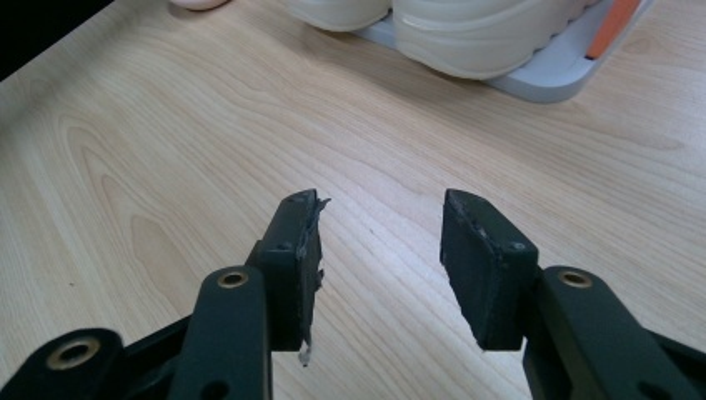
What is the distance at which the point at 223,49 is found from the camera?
32.3 centimetres

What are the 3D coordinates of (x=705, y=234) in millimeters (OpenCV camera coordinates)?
(152, 15, 156)

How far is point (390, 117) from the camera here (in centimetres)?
23.3

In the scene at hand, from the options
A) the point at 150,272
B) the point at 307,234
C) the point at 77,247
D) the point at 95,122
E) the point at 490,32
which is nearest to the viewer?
the point at 307,234

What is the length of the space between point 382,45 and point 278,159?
0.118 meters

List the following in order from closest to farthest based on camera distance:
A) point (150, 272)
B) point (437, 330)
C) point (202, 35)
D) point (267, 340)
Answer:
1. point (267, 340)
2. point (437, 330)
3. point (150, 272)
4. point (202, 35)

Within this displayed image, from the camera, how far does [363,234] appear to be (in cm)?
19.7

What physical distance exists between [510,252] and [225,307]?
5.4 centimetres

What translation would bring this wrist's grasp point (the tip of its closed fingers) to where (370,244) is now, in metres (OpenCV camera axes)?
(0.001, 0.017, 0.080)

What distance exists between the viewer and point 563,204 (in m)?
0.177

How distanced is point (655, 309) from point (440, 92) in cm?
15.8

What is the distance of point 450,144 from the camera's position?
0.212 metres

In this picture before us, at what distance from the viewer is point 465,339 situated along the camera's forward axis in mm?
159

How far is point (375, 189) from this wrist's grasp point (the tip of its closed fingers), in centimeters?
9.8

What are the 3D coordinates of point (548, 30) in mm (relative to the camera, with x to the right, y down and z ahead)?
(111, -95, 203)

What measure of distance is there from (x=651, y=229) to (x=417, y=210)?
0.347 feet

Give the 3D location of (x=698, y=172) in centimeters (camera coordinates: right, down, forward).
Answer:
(16.3, -1.3, 16.9)

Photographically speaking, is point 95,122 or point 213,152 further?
point 95,122

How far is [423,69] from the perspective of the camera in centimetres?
24.8

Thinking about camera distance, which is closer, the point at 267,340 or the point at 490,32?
the point at 267,340

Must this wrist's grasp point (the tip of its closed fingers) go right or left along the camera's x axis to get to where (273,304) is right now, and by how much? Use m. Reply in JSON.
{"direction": "left", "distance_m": 0.025}

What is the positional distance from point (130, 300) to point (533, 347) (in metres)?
0.223

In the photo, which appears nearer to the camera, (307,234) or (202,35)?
(307,234)

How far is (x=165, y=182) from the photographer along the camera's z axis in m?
0.256

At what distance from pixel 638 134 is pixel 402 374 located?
0.170 m

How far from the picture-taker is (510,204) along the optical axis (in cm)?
18.4

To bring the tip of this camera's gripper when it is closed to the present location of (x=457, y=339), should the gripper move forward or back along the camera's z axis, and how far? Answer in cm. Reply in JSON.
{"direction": "forward", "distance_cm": 4.7}
